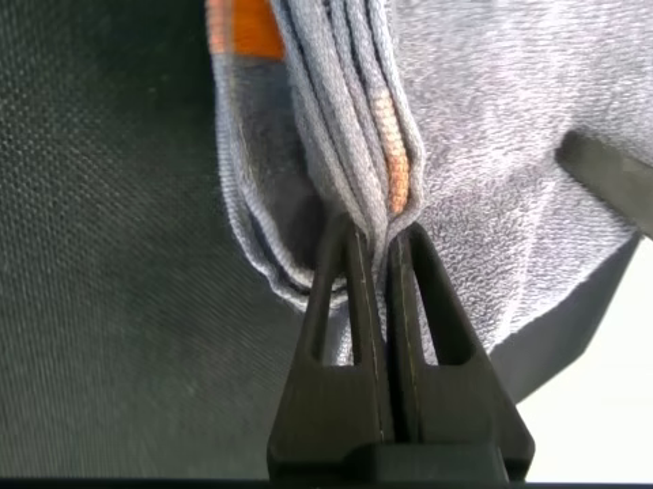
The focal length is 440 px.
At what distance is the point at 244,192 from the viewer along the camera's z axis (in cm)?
11.2

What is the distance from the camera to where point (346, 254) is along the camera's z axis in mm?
104

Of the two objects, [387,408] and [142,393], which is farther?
[142,393]

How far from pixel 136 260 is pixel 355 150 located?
0.244ft

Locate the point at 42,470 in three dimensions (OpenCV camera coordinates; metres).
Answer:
(-0.093, 0.075, 0.144)

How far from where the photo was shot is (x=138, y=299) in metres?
0.138

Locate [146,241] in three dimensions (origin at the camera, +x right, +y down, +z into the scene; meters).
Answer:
(-0.053, -0.001, 0.130)

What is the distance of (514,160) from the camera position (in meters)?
0.144

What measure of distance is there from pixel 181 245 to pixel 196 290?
19 millimetres

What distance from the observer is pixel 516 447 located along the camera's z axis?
66mm

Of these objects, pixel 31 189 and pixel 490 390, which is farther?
pixel 31 189

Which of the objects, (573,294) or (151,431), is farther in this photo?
(573,294)

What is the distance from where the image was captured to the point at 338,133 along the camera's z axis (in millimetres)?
104

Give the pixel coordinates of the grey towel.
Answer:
[517, 150]

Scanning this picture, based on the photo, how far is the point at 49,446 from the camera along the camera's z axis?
0.467 ft

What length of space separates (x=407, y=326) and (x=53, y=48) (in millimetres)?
98

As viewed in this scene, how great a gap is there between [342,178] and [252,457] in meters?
0.164

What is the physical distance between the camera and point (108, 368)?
14.3 centimetres
